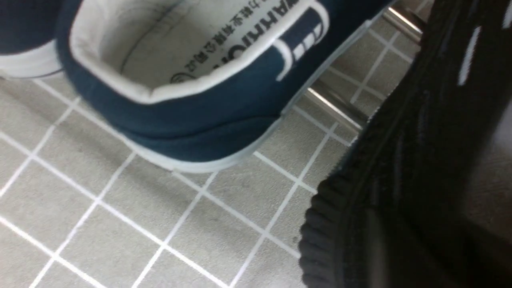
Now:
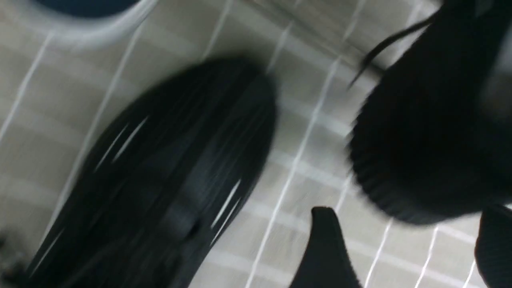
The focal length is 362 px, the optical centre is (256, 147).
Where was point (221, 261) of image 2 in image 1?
on the gripper
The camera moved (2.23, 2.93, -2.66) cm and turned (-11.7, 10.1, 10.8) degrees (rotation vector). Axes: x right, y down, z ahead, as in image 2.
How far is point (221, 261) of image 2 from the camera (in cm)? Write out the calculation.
Same point in image 1: it moves with the camera, so can't triangulate
Depth by eye ≈ 9.1 cm
